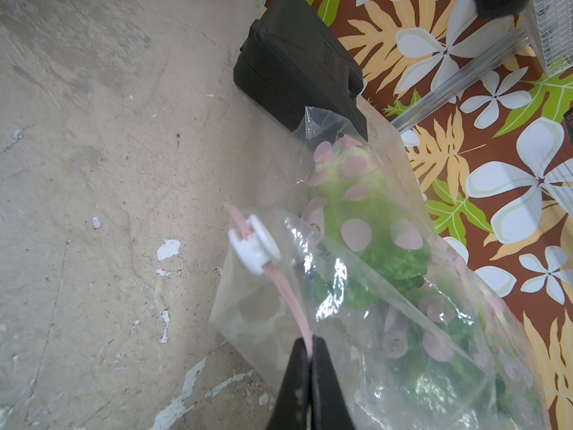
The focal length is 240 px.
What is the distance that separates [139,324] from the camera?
5.91 inches

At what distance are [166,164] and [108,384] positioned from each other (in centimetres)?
13.7

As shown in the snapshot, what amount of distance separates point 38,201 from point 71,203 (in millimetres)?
13

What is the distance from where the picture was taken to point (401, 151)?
2.112ft

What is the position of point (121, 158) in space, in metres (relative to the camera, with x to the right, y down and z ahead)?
(-0.116, -0.038, 0.182)

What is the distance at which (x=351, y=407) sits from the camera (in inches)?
6.50

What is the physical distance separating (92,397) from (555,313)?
66.0 cm

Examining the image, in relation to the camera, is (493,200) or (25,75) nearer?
(25,75)

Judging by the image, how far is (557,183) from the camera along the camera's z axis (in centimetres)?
43.3

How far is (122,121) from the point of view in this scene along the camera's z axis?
7.63 inches

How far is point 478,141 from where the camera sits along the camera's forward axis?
0.56 metres

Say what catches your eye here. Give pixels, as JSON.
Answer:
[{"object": "white slider", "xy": [253, 247]}]

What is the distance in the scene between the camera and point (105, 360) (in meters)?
0.14

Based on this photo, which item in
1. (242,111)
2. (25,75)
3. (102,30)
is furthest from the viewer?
(242,111)

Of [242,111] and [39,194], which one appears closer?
[39,194]

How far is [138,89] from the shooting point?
0.700 ft

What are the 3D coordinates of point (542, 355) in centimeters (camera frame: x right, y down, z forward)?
(47.4, 24.3, 40.4)

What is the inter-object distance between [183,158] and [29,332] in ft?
0.44
